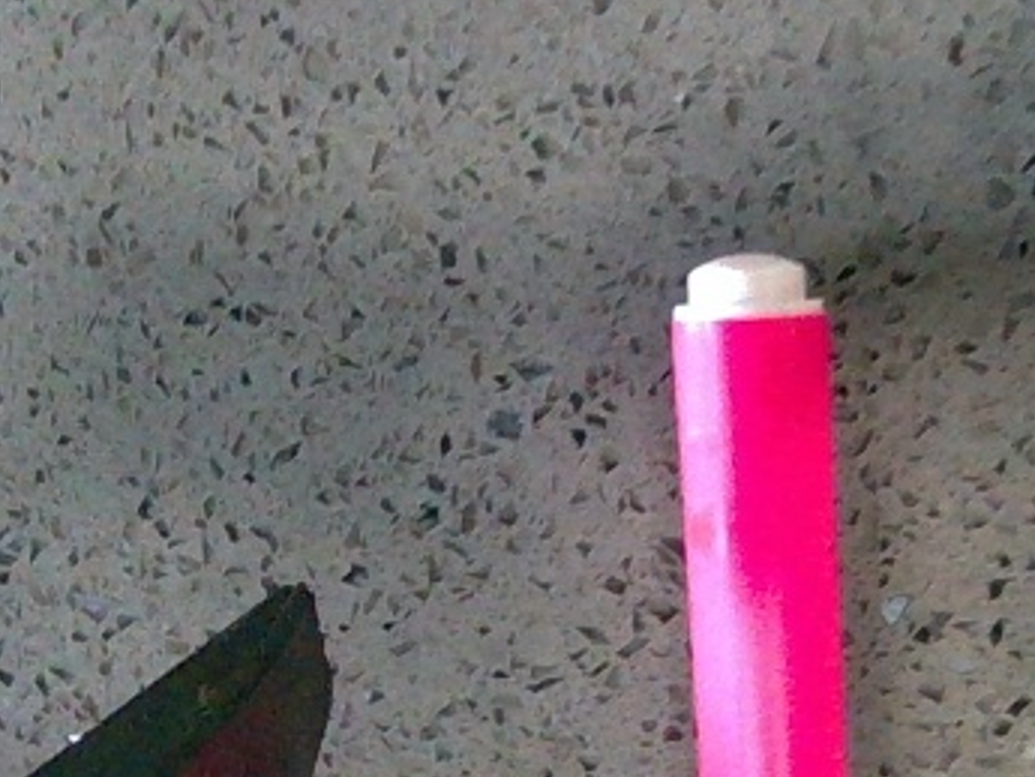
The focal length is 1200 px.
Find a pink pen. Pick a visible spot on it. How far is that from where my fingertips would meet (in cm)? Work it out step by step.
Where the fingertips would meet: at (793, 628), depth ≈ 10.0 cm
Pink pen: at (748, 331), depth ≈ 11.5 cm
Ahead = object depth − fingertip depth = 11.5 − 10.0 = 1.5 cm
Right of the fingertips ≈ -0.3 cm
Down from the fingertips ≈ -2.5 cm
Distance = √(ahead² + right² + down²) = √(1.5² + (-0.3)² + (-2.5)²) = 2.9 cm
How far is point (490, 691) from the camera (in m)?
0.14
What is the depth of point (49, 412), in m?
0.14
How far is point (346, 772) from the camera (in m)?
0.14
